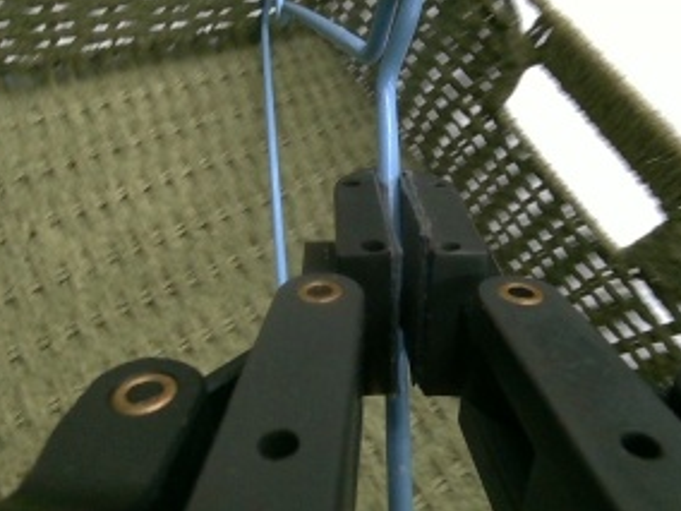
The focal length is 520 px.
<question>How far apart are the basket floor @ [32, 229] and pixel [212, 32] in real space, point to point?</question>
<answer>About 147mm.</answer>
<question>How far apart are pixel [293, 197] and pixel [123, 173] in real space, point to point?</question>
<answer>About 76mm.</answer>
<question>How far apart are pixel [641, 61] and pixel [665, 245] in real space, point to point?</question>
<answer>About 297mm.</answer>
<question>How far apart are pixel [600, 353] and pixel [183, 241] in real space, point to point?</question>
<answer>About 191mm.</answer>
